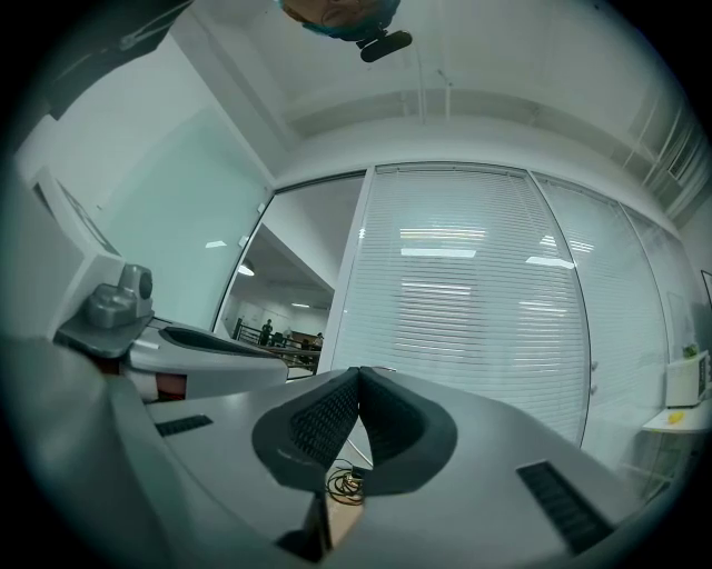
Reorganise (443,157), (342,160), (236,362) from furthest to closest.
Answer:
(342,160) → (443,157) → (236,362)

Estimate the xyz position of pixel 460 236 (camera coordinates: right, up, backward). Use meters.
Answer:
(0.460, 0.214, -0.677)

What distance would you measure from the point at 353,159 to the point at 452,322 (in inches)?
52.29

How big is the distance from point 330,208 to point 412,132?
1404mm

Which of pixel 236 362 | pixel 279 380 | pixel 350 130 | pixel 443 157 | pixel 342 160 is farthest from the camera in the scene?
pixel 350 130

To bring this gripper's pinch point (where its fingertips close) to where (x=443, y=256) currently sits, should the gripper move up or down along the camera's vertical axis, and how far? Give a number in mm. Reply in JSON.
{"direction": "up", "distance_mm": 170}

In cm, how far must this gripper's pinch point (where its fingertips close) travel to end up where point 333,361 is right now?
57.1

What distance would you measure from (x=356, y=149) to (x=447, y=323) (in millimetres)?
1502

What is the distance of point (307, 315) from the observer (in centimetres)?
323.9

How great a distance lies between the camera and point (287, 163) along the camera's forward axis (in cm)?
153.5

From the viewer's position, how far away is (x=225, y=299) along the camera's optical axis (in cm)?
101.4

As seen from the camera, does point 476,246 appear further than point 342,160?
No

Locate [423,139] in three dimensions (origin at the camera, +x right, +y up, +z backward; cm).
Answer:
(52.2, 115.4, -105.2)

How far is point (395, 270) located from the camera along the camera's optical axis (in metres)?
0.704

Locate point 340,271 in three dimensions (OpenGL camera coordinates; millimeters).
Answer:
(-77, 54, -762)

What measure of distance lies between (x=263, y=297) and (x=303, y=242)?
185.4 cm

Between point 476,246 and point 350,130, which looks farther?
point 350,130

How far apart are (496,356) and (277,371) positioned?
0.662 meters

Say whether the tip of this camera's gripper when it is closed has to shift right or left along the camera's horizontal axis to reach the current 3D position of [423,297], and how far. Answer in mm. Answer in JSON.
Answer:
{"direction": "right", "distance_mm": 259}

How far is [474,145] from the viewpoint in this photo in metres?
0.886

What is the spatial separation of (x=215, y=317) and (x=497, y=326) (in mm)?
1556

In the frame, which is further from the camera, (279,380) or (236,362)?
(279,380)

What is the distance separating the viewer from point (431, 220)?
757 mm

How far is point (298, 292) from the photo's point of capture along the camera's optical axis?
3.356 m

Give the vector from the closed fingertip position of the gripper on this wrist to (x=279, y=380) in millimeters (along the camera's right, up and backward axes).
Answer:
(-48, -15, 4)

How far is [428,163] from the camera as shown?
91.1 centimetres

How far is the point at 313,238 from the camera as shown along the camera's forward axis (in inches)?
89.56
